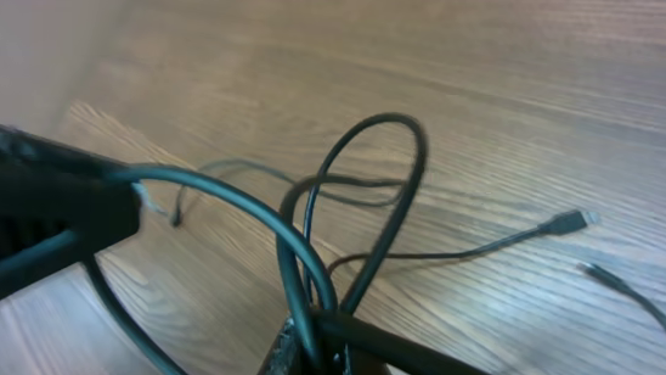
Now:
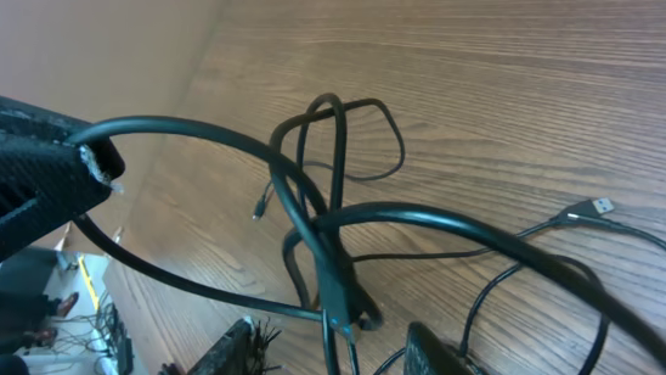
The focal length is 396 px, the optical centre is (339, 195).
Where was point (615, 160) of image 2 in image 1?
[548, 198]
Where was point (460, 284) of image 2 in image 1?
[397, 312]
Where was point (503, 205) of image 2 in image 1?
[443, 233]
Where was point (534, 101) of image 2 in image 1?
[475, 134]
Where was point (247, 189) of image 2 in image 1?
[160, 194]
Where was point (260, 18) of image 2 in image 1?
[188, 7]
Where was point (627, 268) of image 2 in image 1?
[557, 302]
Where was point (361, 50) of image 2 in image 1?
[302, 59]
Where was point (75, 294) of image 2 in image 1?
out of view
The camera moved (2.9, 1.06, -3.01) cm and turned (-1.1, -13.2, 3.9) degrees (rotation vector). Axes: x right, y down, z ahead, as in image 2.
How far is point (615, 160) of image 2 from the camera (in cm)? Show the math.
In image 1: (548, 198)
Lens distortion: small
Without the rotation = (548, 198) rotated by (1.1, 13.2, -3.9) degrees = (683, 170)
Parallax in x = 683 - 615 = 68 px
Pixels from centre = 683 - 339 = 344 px
Depth = (focal length * move right - pixels from centre * move ahead) / parallax = (396 * 2.9 - 344 * (-3.01)) / 68 = (1148.4 - (-1035.44)) / 68 = 2183.84 / 68 = 32.1 cm
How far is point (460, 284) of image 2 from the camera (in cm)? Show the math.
In image 1: (397, 312)
Lens distortion: small
Without the rotation = (397, 312) rotated by (1.1, 13.2, -3.9) degrees = (503, 303)
Parallax in x = 503 - 460 = 43 px
Pixels from centre = 503 - 339 = 164 px
Depth = (focal length * move right - pixels from centre * move ahead) / parallax = (396 * 2.9 - 164 * (-3.01)) / 43 = (1148.4 - (-493.64)) / 43 = 1642.04 / 43 = 38.2 cm
